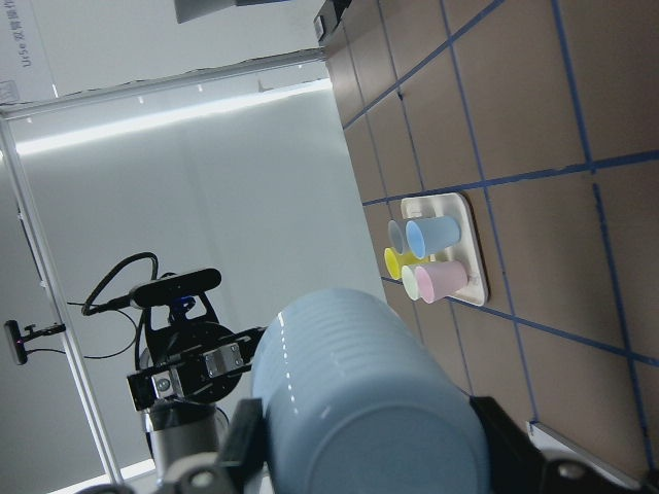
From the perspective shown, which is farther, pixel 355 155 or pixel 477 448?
pixel 355 155

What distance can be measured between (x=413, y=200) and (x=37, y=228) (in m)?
1.016

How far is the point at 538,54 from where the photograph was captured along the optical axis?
60.1 cm

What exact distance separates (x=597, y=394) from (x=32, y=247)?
53.75 inches

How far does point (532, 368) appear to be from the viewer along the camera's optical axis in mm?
811

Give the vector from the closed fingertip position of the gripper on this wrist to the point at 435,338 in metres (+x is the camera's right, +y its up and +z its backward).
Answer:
(0.249, -0.173, -1.050)

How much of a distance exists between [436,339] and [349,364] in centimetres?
112.3

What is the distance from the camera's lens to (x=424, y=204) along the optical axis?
1.035m

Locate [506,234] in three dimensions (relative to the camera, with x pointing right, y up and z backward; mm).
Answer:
(284, 21, -781)

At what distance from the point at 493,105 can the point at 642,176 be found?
0.877ft

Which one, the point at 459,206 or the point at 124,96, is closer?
the point at 459,206

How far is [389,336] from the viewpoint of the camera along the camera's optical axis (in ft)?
0.489

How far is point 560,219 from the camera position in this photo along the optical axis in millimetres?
645

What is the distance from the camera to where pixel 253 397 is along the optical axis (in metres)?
0.167

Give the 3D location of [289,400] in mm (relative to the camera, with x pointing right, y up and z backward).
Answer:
(-12, -42, -132)

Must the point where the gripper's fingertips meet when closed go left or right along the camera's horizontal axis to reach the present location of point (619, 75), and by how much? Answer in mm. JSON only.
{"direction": "right", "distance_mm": 288}

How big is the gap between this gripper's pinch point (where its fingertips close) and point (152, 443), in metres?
0.458

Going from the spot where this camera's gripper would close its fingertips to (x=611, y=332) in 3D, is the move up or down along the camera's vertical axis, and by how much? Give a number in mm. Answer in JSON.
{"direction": "down", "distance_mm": 52}

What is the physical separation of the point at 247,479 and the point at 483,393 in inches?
39.41

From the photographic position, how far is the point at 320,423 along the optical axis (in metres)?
0.118

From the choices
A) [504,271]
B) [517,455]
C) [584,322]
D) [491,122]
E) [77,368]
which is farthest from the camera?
[77,368]

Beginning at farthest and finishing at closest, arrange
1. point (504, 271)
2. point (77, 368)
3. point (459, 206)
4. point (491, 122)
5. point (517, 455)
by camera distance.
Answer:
point (77, 368) > point (459, 206) > point (504, 271) > point (491, 122) > point (517, 455)

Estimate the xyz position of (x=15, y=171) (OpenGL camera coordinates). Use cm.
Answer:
(-85.9, 20.6, -129.8)

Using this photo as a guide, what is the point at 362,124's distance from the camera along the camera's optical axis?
4.233ft

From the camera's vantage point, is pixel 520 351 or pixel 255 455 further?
pixel 520 351

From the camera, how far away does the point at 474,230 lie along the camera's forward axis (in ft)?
2.857

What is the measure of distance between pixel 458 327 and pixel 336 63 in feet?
2.690
